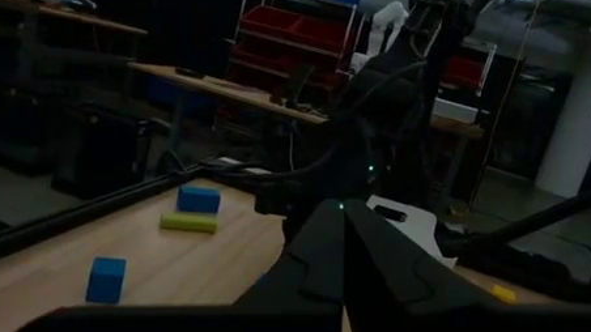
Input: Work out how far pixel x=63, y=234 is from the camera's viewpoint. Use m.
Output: 0.503 metres
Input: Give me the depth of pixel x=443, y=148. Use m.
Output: 2.905 metres
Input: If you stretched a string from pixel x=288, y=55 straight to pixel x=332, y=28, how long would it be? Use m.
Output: 0.463 metres
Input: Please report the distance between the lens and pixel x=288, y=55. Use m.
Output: 3.769 metres
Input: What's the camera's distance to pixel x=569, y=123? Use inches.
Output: 172.8 inches
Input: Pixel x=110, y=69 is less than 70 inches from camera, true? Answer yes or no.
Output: no
